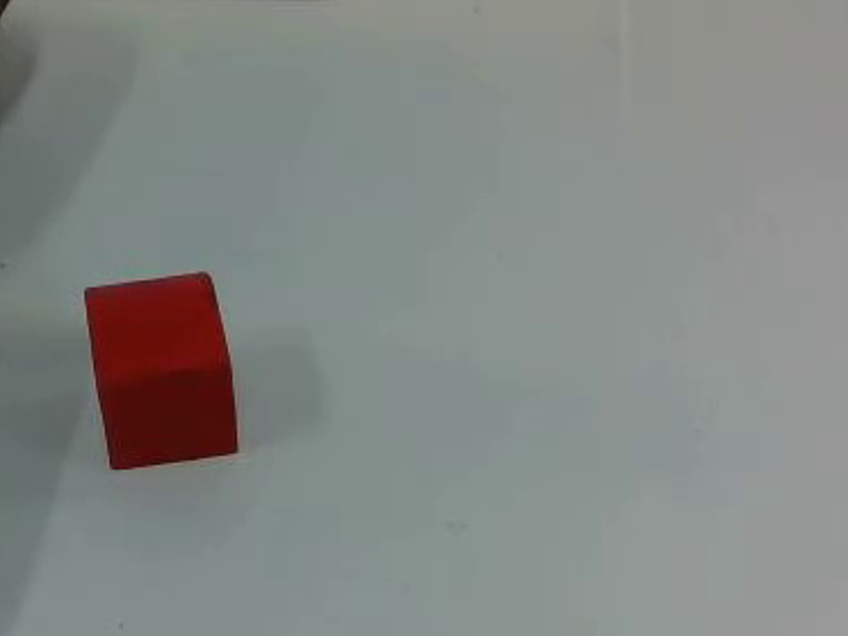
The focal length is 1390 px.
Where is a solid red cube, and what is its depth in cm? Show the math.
Location: (158, 345)
Opposite edges: (150, 282), (175, 460)
Size in pixels = √((175 − 150)² + (460 − 282)²) = 180 px
Real size ≈ 6.5 cm
Distance from the camera = focal length × real size / size in pixels = 1390 × 6.5 / 180 = 50.2 cm
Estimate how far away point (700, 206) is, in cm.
59.4
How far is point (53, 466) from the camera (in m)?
0.519
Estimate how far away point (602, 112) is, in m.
0.640
